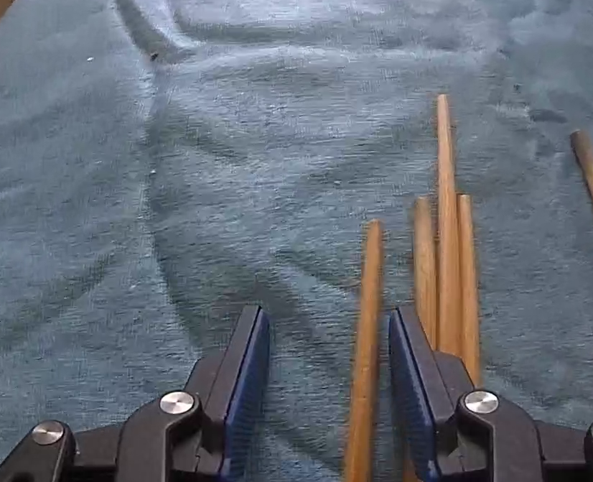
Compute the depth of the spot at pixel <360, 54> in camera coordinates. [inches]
Its depth is about 7.5 in.

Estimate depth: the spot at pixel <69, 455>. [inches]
Somewhere near 2.6 in.

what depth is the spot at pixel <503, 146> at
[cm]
Depth: 16.3 cm.

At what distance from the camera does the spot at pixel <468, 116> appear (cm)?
Close to 17.1 cm.

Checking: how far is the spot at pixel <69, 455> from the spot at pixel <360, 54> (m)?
0.190 m

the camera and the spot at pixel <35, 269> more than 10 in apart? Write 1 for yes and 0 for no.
0

